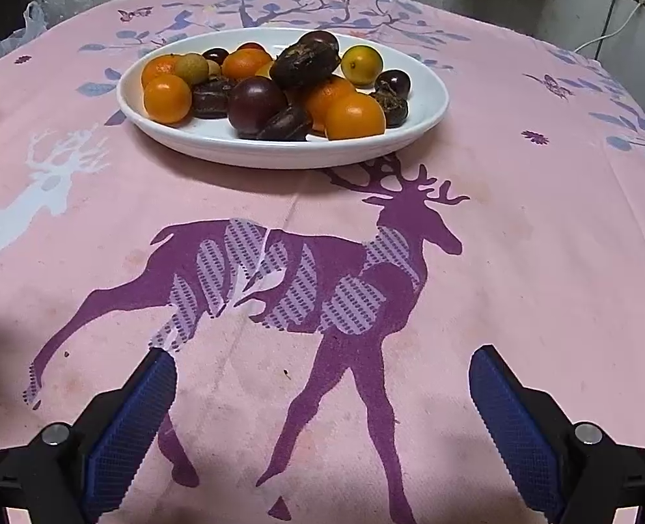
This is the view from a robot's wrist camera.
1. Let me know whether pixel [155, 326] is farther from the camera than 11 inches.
No
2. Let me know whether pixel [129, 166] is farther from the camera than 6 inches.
Yes
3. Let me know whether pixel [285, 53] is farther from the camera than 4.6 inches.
Yes
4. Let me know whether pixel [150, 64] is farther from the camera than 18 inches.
No
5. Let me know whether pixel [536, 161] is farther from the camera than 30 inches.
No
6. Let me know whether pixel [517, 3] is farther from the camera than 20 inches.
Yes
